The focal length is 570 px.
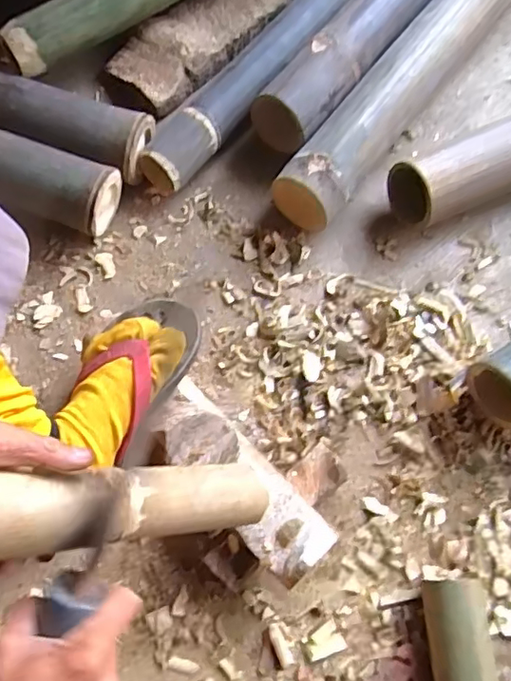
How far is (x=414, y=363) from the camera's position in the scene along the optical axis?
2.063 ft

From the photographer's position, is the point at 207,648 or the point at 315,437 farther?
the point at 315,437

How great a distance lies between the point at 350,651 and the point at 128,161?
549 mm

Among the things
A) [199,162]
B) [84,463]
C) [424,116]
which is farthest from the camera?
[424,116]

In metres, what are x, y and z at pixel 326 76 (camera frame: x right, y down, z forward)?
(0.075, -0.292, 0.648)

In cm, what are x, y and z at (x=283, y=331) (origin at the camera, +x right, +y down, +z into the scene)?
(2.8, -1.0, 62.9)

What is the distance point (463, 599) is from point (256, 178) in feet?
1.620

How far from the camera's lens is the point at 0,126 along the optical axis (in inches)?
24.66

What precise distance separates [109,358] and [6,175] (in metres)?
0.249

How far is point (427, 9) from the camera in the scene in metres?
0.685

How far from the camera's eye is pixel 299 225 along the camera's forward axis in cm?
66.2

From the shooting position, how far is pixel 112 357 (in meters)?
0.522

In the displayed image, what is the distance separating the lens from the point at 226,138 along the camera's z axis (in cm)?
68.1

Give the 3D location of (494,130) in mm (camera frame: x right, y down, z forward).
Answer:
(250, -222, 638)

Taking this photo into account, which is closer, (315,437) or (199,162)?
(315,437)

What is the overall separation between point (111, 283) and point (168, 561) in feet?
1.020

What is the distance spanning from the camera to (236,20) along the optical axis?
28.19 inches

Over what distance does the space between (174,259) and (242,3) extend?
0.341m

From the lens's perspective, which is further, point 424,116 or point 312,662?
point 424,116

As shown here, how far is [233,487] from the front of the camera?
1.451 ft

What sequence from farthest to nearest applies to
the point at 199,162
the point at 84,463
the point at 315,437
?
the point at 199,162 → the point at 315,437 → the point at 84,463

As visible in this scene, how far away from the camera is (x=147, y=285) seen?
0.643 m

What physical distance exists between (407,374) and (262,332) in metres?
0.161
